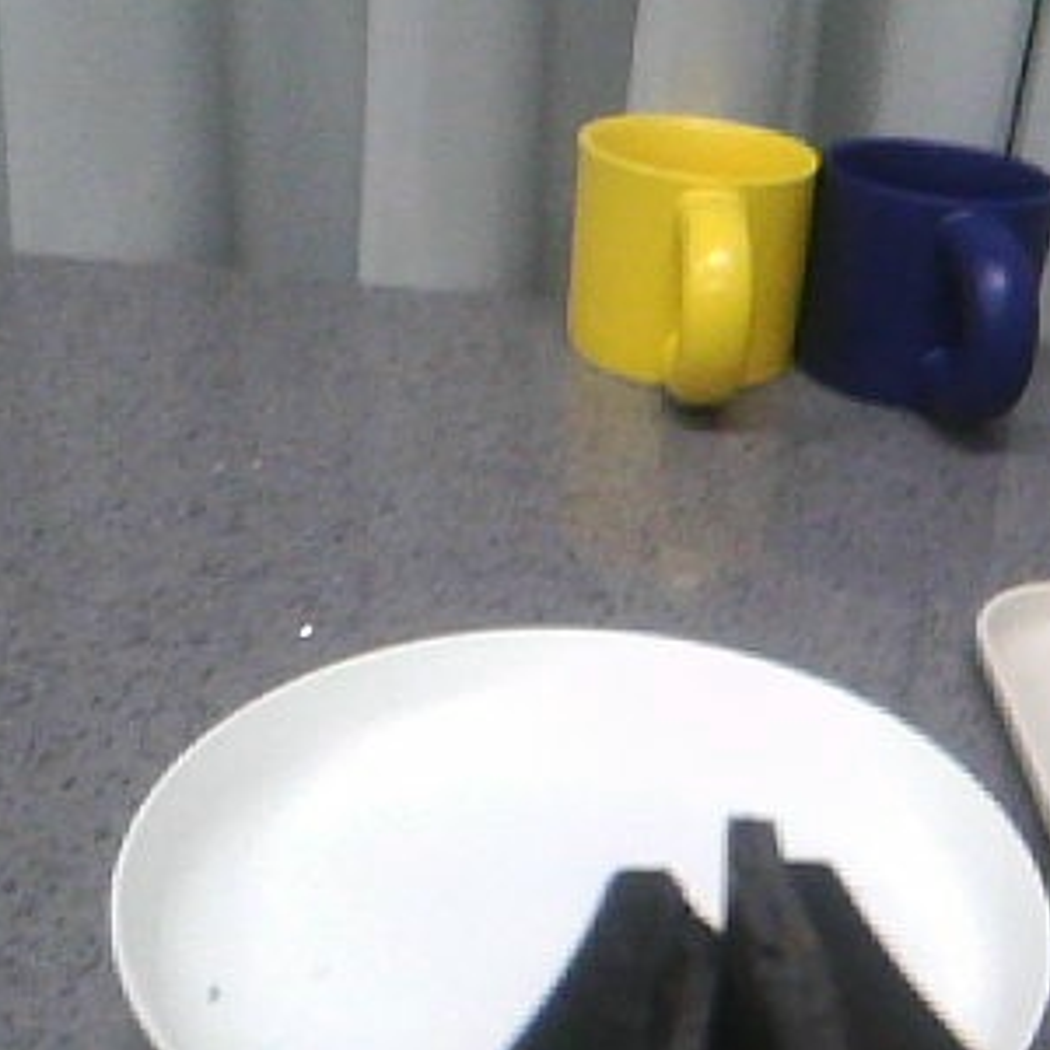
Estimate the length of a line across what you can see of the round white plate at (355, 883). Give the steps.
Physical size ~ 18.2 cm
Edges: (122, 975), (991, 804)
Size in the image = sqrt((991 - 122)**2 + (975 - 804)**2) = 886 px
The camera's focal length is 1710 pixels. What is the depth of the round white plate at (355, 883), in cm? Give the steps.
Distance from the camera = focal length * physical size / size in the image = 1710 * 18.2 / 886 = 35.1 cm
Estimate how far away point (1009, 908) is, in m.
0.355
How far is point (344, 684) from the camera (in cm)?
39.7
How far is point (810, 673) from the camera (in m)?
0.458
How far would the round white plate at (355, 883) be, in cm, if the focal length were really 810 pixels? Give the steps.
Distance from the camera = focal length * physical size / size in the image = 810 * 18.2 / 886 = 16.6 cm
